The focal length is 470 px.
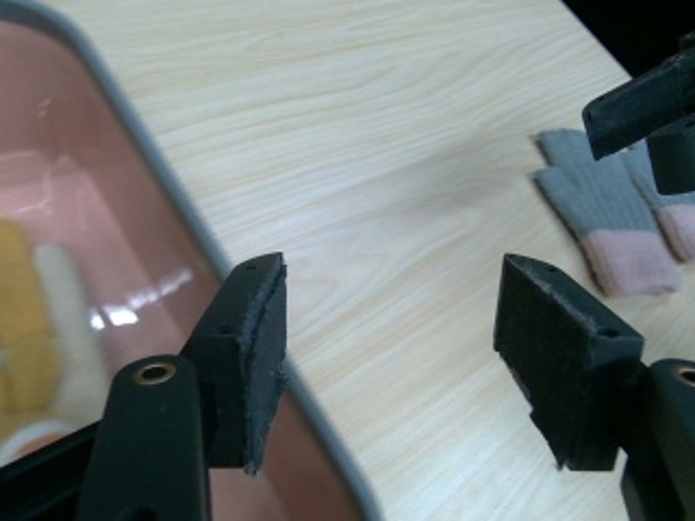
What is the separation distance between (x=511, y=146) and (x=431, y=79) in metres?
0.088

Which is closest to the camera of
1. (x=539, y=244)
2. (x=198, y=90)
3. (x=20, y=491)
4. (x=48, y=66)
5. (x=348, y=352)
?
(x=20, y=491)

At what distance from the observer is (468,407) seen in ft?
0.895

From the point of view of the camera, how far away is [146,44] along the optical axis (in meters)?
0.313

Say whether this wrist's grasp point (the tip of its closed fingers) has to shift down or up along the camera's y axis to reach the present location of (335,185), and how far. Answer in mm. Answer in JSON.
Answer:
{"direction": "up", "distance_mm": 57}

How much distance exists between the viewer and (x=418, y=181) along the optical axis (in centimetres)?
33.9

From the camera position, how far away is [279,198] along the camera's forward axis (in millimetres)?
293

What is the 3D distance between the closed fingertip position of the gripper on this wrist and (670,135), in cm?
11.6

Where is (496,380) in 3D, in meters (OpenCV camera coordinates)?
(0.091, 0.074, 0.287)

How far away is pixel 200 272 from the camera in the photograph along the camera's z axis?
7.07 inches

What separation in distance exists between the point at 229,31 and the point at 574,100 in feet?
1.072

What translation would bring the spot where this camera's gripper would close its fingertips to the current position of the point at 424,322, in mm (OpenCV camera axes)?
(36, 30, 174)

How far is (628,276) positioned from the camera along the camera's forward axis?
0.338m

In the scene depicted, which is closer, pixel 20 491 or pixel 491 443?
pixel 20 491

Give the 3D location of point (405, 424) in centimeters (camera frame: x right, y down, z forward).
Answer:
(3.1, 8.9, 25.6)

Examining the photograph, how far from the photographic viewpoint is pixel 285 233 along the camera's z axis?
28.4cm

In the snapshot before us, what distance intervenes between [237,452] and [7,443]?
12.0cm

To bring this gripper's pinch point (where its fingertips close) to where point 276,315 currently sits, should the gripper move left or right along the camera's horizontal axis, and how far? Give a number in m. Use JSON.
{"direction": "left", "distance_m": 0.024}

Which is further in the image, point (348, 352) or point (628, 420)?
point (348, 352)

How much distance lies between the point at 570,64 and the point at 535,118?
11.5 cm

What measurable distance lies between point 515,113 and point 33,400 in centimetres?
40.0

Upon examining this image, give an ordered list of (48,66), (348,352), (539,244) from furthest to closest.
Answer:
(539,244)
(348,352)
(48,66)

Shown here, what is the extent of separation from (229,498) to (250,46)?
295 millimetres

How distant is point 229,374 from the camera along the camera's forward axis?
7.1 centimetres

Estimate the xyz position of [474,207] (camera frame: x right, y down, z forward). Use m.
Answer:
(0.093, -0.039, 0.346)

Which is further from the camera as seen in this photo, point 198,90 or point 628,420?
point 198,90

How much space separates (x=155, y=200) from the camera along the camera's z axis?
18.8cm
